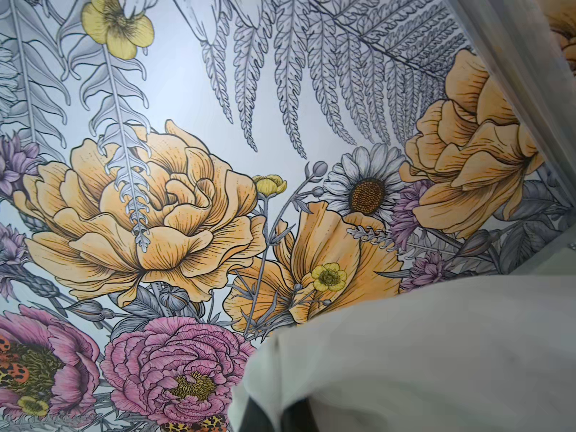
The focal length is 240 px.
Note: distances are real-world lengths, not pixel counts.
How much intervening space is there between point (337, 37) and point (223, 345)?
492 millimetres

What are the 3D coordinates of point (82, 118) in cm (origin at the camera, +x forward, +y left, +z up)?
(29.0, 25.1, 11.1)

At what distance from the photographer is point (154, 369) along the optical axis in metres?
0.467

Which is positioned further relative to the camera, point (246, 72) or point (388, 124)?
point (388, 124)

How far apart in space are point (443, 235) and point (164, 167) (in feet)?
1.429

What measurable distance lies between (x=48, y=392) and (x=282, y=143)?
0.669 metres

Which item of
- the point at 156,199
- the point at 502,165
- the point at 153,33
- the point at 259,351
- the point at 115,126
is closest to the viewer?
the point at 259,351

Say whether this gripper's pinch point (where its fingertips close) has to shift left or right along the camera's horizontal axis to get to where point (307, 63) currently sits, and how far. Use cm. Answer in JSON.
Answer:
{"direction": "right", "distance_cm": 2.8}

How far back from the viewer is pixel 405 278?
1.415ft

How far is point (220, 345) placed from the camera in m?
0.457

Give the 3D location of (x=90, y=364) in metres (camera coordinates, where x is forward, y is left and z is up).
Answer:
(0.446, 0.391, -0.274)

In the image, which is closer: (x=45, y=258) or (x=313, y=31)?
(x=313, y=31)

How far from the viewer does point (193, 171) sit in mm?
326

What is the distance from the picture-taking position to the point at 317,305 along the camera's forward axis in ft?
1.437

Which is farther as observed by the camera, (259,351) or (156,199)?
(156,199)

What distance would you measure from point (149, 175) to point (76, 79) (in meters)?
0.120

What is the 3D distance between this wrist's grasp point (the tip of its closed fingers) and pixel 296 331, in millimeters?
16

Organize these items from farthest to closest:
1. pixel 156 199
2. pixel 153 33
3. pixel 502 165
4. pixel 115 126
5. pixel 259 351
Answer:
1. pixel 502 165
2. pixel 156 199
3. pixel 115 126
4. pixel 153 33
5. pixel 259 351

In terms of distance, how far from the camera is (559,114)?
308mm

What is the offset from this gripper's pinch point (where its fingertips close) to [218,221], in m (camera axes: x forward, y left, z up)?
(0.266, 0.099, 0.047)

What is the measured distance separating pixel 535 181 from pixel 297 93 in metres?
0.378

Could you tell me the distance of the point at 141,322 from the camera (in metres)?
0.417

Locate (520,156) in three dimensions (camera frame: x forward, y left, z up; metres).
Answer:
(0.365, -0.329, 0.079)

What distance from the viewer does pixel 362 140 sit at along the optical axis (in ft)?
1.091

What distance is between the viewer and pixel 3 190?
31.1cm

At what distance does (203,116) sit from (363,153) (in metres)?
0.215

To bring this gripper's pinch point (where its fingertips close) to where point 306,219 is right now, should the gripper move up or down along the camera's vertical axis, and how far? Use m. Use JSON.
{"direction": "up", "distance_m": 0.048}
